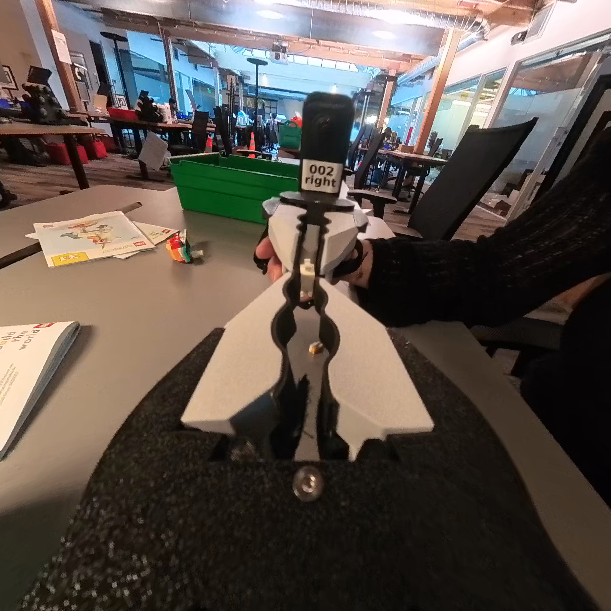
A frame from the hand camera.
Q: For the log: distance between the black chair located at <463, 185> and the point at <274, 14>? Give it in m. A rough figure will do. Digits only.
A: 5.86
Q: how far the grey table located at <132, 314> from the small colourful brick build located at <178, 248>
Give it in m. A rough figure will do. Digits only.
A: 0.13
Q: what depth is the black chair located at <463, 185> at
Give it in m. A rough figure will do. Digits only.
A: 0.88
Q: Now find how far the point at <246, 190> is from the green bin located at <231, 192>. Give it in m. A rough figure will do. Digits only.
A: 0.03
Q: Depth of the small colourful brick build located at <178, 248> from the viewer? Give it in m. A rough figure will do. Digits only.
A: 0.36
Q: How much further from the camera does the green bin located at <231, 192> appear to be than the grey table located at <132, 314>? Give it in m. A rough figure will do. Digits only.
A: 0.26
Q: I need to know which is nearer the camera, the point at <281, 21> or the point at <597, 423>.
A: point at <597, 423>
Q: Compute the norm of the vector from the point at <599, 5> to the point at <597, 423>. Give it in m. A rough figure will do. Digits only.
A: 5.92
